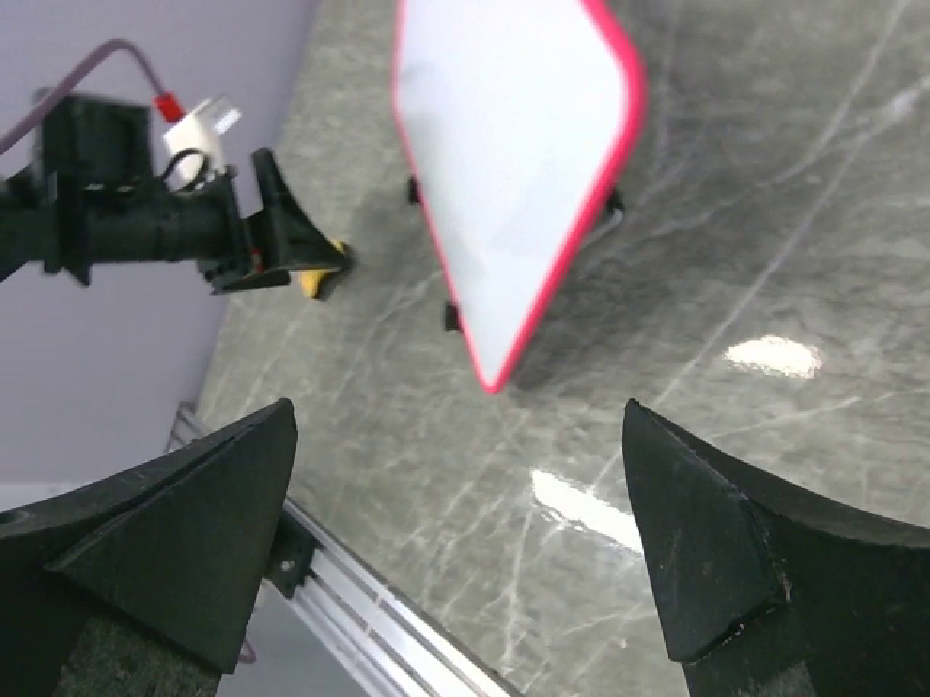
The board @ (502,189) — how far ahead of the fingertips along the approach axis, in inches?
approx. 8.7 inches
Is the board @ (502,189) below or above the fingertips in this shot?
above
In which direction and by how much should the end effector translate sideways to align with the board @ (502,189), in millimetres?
19 millimetres to the right
